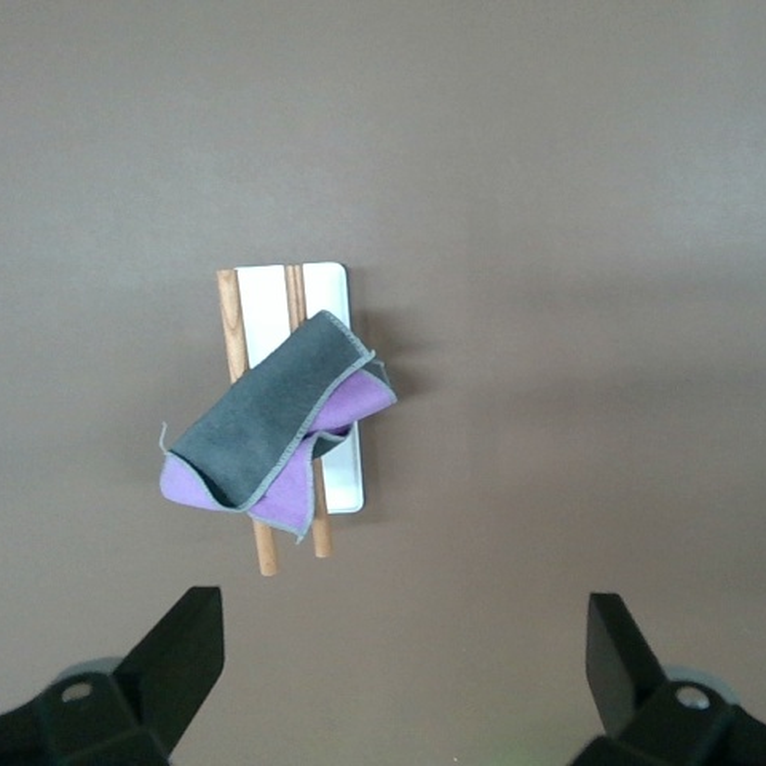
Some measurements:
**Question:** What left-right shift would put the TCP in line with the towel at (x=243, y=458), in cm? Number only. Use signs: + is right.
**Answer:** -13.7

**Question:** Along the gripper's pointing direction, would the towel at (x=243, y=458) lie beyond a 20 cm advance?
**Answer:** yes

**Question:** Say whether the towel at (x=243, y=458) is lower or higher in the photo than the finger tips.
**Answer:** higher

